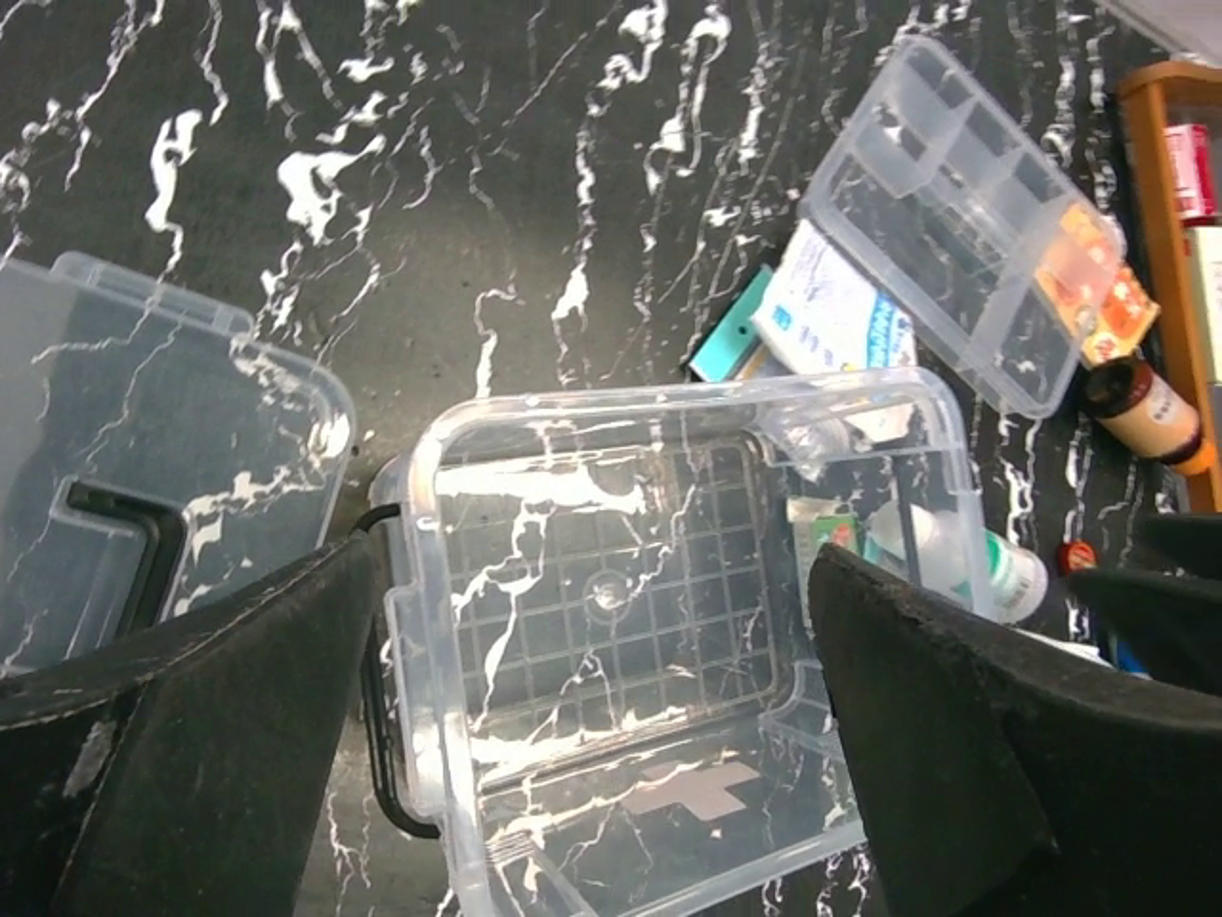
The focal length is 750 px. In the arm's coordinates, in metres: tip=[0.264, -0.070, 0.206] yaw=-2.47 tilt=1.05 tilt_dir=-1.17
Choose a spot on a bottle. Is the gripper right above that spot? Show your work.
Bottle: at (1016, 572)
Spot straight below the gripper: (409, 555)
Error right in the image ≈ 0.318 m
Error up in the image ≈ -0.009 m
Image right, in the arm's axes = (cos(yaw), sin(yaw)) = (cos(-2.47), sin(-2.47)) = (-0.783, -0.622)
Image up, in the arm's axes = (-sin(yaw), cos(yaw)) = (0.622, -0.783)
Move = error right × image right + error up × image up = 0.318 × (-0.783, -0.622) + (-0.009) × (0.622, -0.783) = (-0.255, -0.191) m
New position = tip + move = (0.264, -0.070) + (-0.255, -0.191) = (0.009, -0.261) m
Length of the move = √((-0.255)² + (-0.191)²) = 0.319 m
Lined up (within 0.02 m)? 0.319 ≥ 0.02, so no
